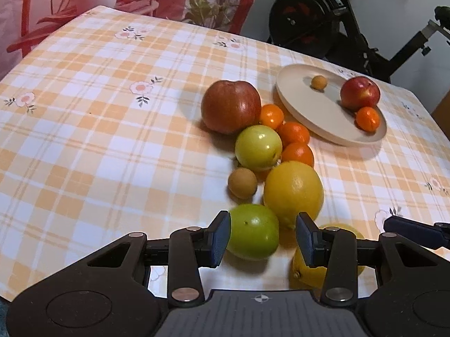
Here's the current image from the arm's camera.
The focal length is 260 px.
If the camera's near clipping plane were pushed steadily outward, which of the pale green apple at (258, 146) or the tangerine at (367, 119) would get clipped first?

the pale green apple

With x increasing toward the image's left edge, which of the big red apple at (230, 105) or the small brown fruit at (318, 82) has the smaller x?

the small brown fruit

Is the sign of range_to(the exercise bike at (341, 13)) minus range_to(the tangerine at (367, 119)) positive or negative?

positive

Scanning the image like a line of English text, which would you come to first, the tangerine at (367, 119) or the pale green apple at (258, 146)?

the pale green apple

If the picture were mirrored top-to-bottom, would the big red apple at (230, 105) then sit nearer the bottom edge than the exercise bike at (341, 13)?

no

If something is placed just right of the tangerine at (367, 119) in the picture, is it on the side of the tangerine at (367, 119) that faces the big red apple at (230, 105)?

no

